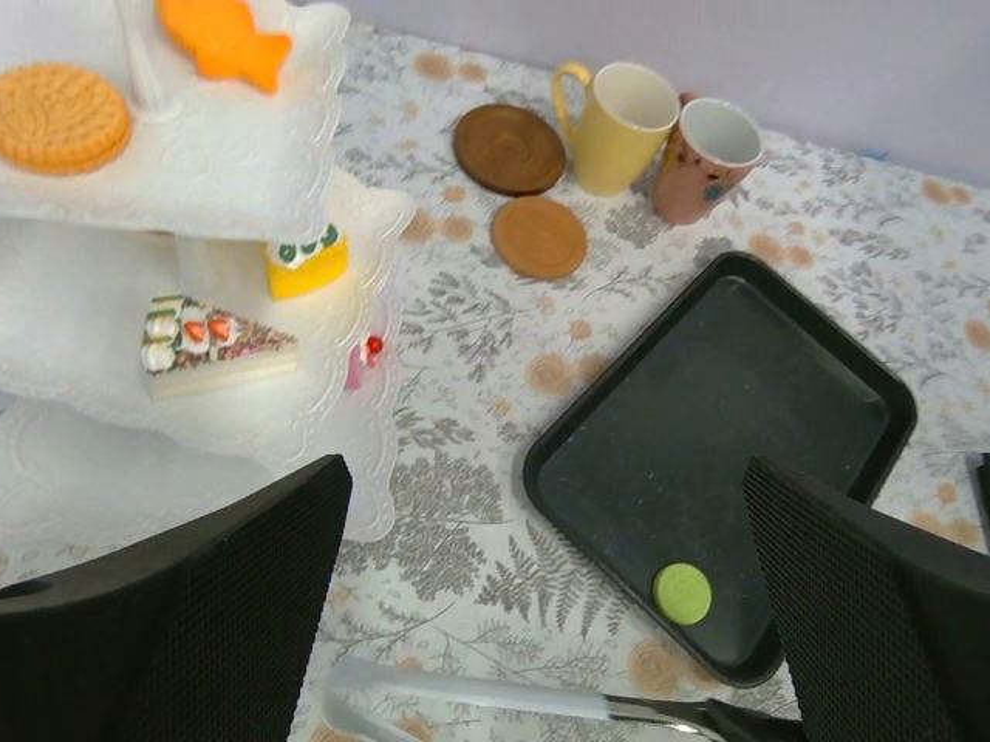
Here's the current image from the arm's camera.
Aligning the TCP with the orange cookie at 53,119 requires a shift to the left.
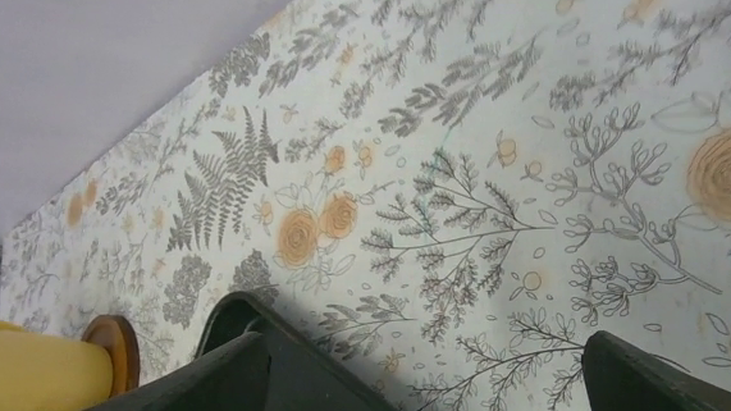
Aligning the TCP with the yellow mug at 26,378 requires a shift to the left.
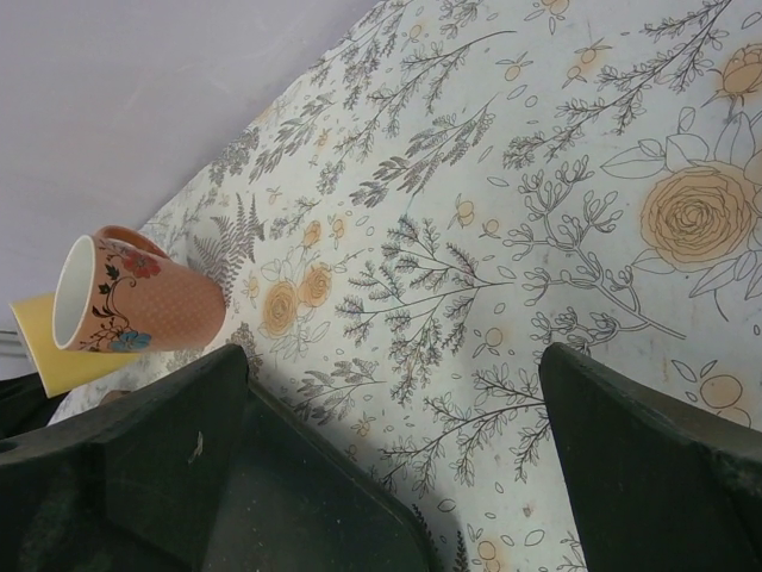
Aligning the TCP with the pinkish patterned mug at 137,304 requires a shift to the left.
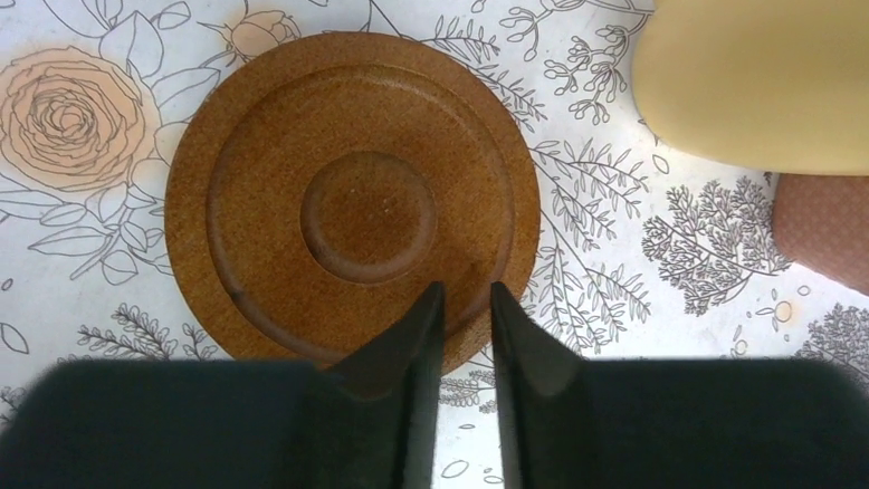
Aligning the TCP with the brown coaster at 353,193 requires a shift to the left.
